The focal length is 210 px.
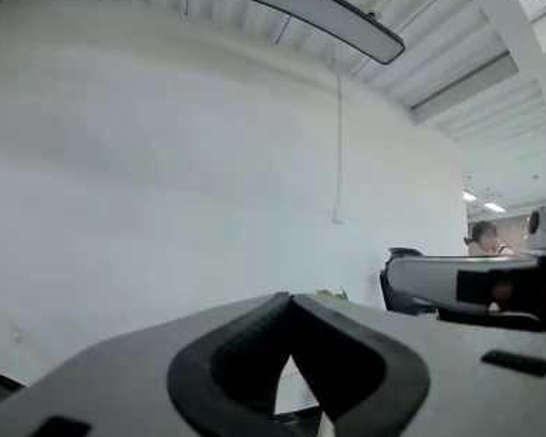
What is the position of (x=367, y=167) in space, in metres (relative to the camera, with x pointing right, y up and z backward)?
(0.718, 0.382, -1.501)

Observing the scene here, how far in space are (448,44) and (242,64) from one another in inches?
64.58

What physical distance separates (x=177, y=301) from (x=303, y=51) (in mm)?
1996

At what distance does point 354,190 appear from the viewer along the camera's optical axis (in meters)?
1.424

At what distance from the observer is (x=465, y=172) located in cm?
288.8

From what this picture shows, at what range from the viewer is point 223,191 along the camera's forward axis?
1136 millimetres

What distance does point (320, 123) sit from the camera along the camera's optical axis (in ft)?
4.631

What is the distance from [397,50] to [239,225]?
1.375m

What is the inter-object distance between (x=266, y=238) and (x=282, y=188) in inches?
12.02

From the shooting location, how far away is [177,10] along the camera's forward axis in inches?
45.50

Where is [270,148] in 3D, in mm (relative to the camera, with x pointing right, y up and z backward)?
(-17, 424, -1260)

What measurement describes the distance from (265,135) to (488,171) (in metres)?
3.987

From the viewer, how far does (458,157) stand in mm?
2114

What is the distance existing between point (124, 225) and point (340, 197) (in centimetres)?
126.1

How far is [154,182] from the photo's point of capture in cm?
102.6

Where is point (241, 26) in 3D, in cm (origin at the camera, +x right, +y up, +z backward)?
(-28.9, 150.7, -131.1)

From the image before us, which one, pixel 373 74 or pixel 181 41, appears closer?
pixel 181 41

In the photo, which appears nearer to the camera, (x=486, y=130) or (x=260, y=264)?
(x=260, y=264)

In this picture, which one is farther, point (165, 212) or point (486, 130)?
point (486, 130)

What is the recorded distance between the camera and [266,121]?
1273mm

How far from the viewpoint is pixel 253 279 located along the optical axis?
44.37 inches
